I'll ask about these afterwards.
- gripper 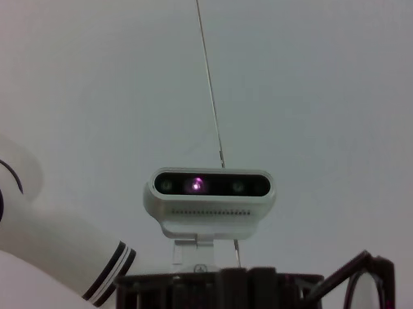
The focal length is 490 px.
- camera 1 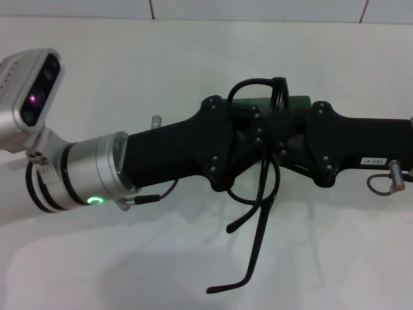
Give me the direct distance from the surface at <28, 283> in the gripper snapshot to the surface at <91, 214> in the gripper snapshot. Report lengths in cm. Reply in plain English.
That's roughly 14.6 cm.
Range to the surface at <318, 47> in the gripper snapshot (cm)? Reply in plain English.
About 84.8 cm from the camera.
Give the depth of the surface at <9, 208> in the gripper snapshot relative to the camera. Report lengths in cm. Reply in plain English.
The surface at <9, 208> in the gripper snapshot sits about 41.2 cm away.
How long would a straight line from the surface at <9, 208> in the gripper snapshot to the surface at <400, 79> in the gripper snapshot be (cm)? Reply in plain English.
Roughly 68.7 cm in a straight line.
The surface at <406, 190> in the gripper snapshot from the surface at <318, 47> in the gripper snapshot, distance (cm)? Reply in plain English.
Around 29.0 cm.
